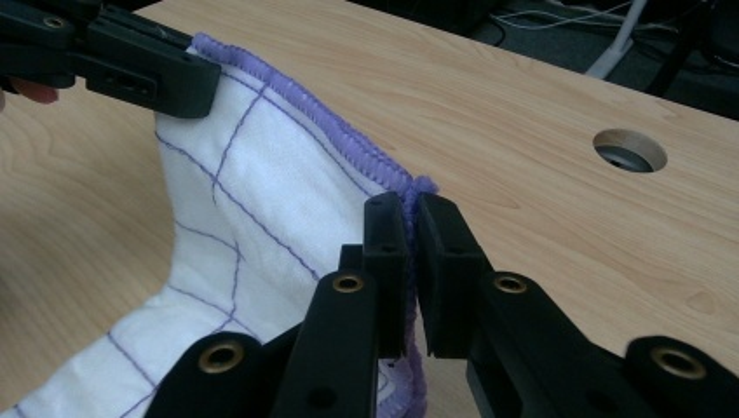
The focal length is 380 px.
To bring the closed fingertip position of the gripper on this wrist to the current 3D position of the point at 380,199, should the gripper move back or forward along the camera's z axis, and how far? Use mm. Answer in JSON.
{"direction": "back", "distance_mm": 17}

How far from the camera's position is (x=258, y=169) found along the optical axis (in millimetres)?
140

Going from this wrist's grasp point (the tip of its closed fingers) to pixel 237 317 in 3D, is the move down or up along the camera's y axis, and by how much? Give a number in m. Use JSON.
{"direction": "down", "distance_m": 0.049}

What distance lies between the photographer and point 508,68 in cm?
35.8

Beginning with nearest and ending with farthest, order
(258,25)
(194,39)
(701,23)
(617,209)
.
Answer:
(194,39) < (617,209) < (258,25) < (701,23)

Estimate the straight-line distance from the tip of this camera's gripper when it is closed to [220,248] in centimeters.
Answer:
10.3

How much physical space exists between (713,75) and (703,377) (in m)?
1.89

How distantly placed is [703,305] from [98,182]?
388 mm

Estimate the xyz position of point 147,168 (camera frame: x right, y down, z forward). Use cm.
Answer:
(-16.5, -3.0, 28.1)

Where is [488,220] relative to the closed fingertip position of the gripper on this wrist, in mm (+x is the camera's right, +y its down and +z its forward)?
(68, 1, 129)

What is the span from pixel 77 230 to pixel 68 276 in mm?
36

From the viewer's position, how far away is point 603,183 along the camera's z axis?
0.26m

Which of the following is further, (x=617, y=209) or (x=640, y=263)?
(x=617, y=209)

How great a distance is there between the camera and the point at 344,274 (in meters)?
0.07

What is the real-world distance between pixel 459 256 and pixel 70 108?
39.7 centimetres

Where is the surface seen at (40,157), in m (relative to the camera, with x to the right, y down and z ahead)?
(-0.255, -0.040, 0.292)

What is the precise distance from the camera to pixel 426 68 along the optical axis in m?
0.36

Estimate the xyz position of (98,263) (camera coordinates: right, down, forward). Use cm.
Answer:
(-16.3, 3.3, 22.7)

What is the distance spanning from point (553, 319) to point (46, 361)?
23.9 cm

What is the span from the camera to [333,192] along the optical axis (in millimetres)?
109

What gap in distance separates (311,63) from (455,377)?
31.2 centimetres

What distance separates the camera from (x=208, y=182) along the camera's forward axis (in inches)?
5.98

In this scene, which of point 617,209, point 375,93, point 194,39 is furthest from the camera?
point 375,93

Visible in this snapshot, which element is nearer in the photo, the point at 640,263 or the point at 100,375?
the point at 100,375

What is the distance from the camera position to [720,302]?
20.1 cm

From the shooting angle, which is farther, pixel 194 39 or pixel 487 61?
pixel 487 61

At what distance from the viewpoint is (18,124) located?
12.63 inches
